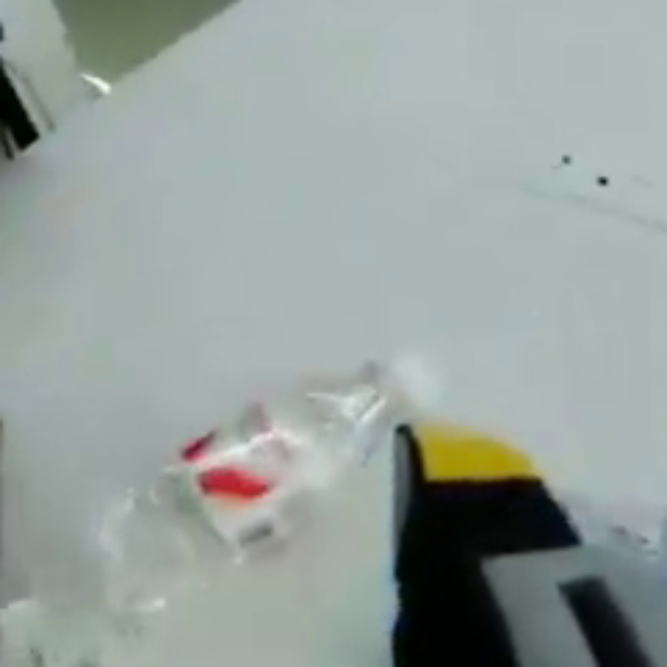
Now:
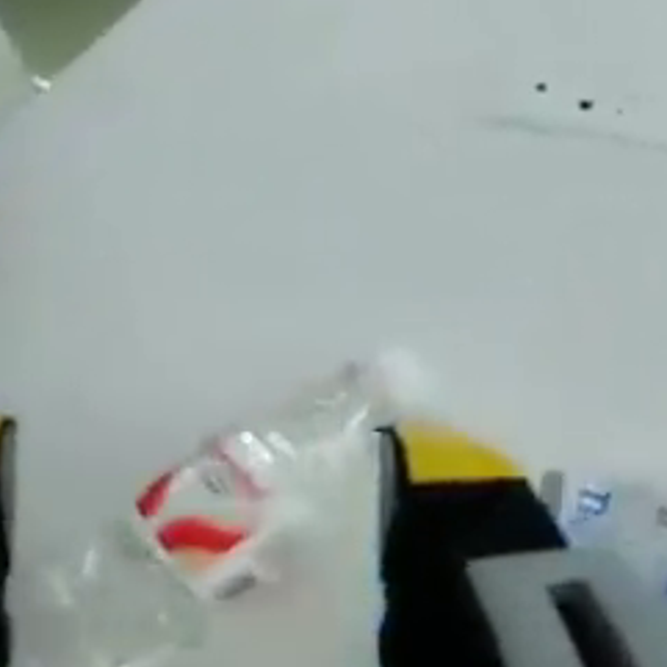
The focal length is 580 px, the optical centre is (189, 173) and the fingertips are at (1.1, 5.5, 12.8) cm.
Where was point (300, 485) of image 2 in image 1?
[323, 455]
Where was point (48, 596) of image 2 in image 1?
[74, 531]
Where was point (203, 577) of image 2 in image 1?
[231, 519]
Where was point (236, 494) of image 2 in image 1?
[268, 451]
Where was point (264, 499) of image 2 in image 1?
[291, 460]
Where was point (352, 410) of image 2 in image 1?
[372, 404]
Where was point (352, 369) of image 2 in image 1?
[373, 367]
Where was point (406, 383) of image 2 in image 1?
[420, 389]
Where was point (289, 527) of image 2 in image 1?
[310, 489]
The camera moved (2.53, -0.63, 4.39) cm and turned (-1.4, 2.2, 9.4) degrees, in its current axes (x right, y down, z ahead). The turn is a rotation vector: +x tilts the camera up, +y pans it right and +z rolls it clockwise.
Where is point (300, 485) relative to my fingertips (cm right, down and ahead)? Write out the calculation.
Same point in image 1: (323, 455)
Lens distortion: too large to triangulate
Depth by eye ≈ 16.8 cm
Right of the camera ≈ 3.6 cm
Down from the camera ≈ 10.2 cm
From the fingertips = (right, down, depth) − fingertips = (3.6, 10.2, 16.8) − (1.1, 5.5, 12.8) = (2.5, 4.7, 4.0) cm
Between the fingers? no
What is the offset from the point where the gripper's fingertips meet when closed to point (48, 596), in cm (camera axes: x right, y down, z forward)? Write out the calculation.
Same point in image 1: (74, 531)
Lens distortion: too large to triangulate
Depth by eye ≈ 21.1 cm
Right of the camera ≈ -6.6 cm
Down from the camera ≈ 19.7 cm
From the fingertips = (right, down, depth) − fingertips = (-6.6, 19.7, 21.1) − (1.1, 5.5, 12.8) = (-7.7, 14.2, 8.3) cm
Between the fingers? no
